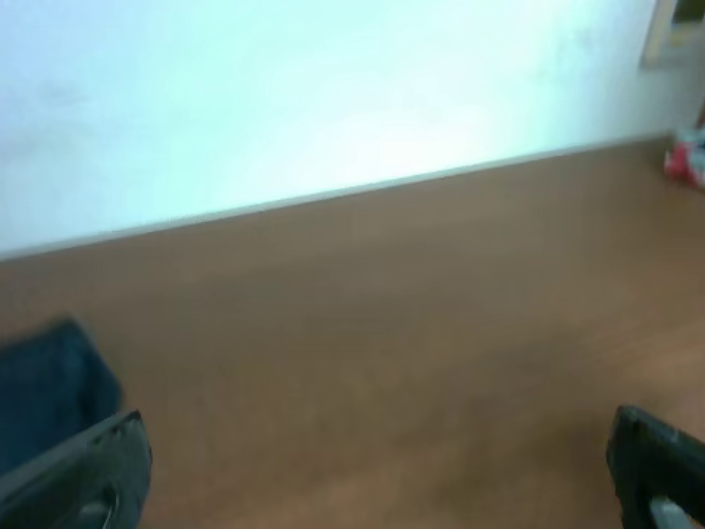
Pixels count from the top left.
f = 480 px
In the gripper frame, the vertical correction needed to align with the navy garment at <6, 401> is 15.6 centimeters down.
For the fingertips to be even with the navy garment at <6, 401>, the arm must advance 18.0 centimeters.
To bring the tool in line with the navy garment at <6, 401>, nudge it left.
